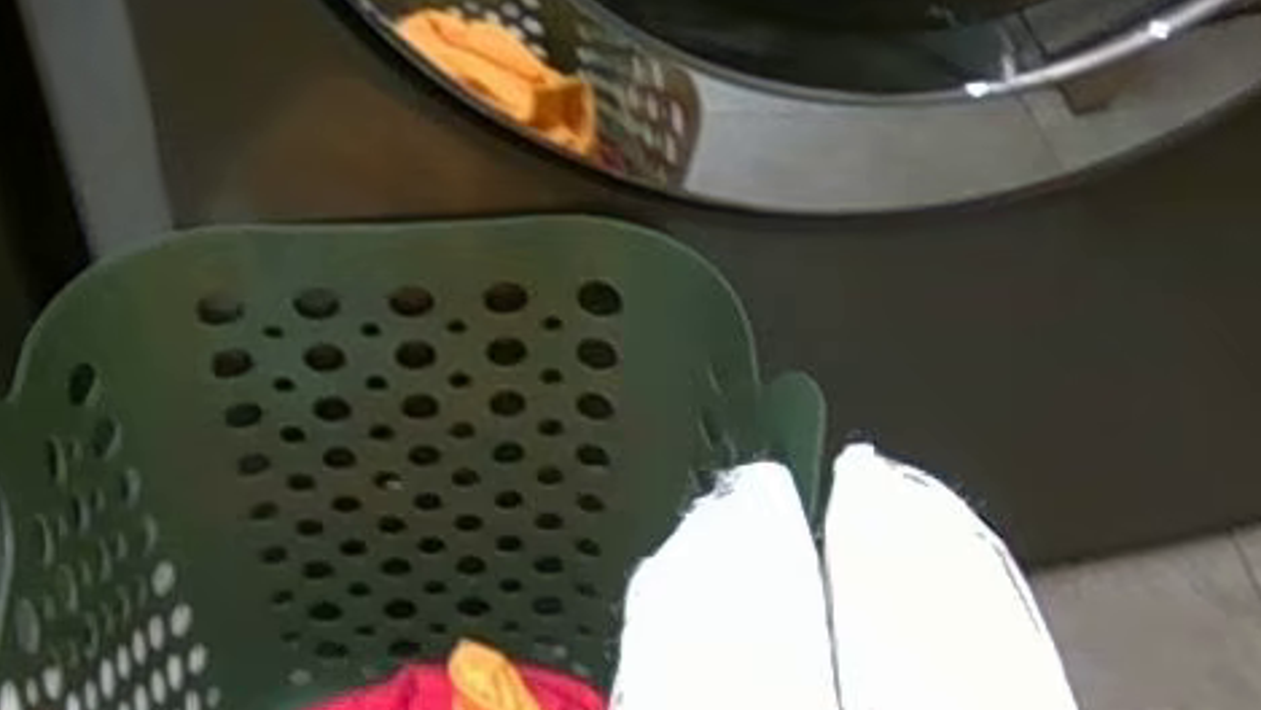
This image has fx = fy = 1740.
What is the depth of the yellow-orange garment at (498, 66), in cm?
67.6
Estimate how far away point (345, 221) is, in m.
0.717
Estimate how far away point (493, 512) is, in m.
0.838
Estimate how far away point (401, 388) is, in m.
0.772
